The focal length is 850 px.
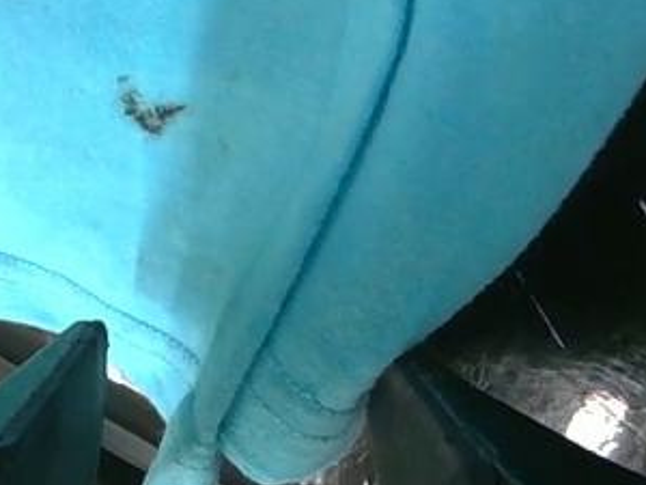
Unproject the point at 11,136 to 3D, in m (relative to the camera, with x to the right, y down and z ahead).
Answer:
(-0.057, -0.019, 0.151)

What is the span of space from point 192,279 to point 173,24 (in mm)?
46

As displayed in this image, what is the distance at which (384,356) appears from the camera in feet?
0.446

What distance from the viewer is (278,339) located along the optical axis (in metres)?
0.141

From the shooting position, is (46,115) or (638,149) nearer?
(638,149)

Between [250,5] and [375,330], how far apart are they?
0.053 meters

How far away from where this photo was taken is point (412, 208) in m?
0.123

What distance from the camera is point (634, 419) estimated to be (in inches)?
5.38

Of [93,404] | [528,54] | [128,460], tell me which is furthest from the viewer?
[128,460]

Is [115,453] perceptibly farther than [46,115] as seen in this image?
Yes

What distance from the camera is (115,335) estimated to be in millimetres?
168

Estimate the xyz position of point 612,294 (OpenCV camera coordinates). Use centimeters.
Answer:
(4.2, 0.8, 12.8)

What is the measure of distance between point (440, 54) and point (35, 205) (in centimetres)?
8.5

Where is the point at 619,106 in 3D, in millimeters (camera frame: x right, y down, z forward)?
(37, -17, 109)

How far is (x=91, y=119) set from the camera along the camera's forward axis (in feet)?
0.472

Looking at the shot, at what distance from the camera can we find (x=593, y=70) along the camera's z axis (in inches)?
4.24

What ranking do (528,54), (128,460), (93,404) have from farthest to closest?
(128,460) → (93,404) → (528,54)

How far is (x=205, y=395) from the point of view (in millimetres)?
150

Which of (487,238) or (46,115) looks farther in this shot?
(46,115)

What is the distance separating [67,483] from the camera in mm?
114

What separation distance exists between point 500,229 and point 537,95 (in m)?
0.020

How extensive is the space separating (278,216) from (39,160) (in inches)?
1.92

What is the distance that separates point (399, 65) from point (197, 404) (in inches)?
2.88
